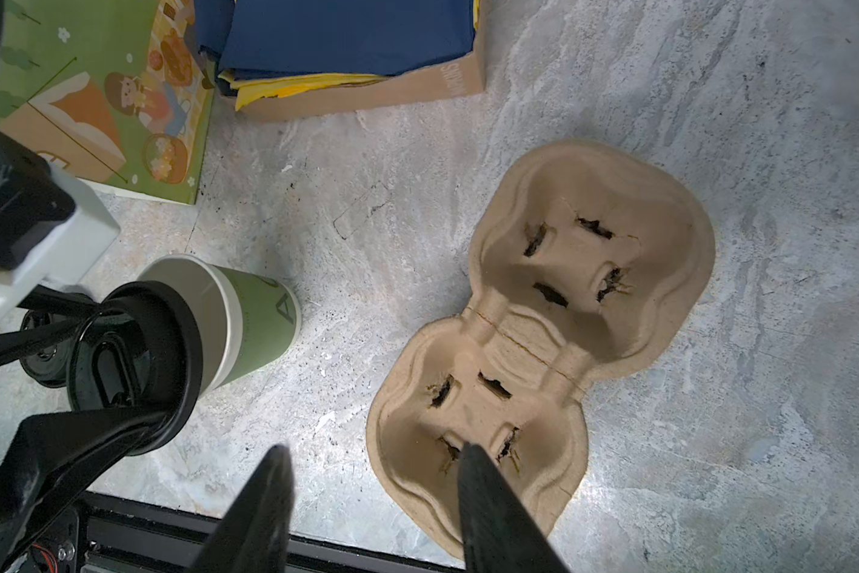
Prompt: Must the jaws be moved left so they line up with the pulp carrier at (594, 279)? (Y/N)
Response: N

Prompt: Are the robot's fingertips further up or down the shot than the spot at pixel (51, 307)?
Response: down

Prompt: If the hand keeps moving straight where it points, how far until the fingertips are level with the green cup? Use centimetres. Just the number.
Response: 16.2

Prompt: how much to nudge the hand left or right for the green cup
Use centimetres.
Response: 7.5 left

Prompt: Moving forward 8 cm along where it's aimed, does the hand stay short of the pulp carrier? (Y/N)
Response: Y

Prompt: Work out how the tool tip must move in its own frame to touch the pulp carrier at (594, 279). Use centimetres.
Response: 13.3 right / 4.4 down / 14.2 forward

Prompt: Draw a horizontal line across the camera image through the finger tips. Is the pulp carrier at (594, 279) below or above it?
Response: above

